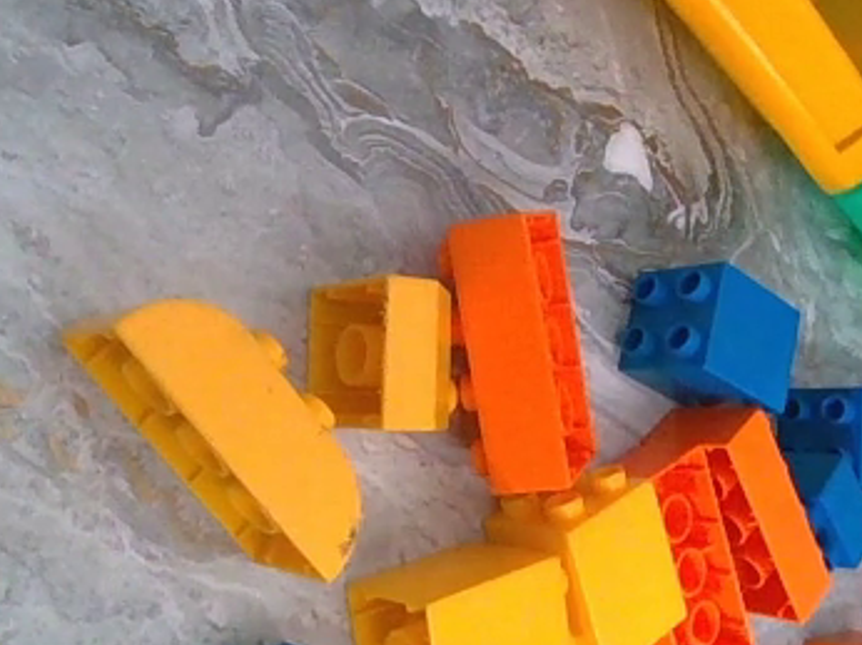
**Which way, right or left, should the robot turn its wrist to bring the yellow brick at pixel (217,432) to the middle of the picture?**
left

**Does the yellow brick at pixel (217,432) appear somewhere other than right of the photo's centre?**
yes

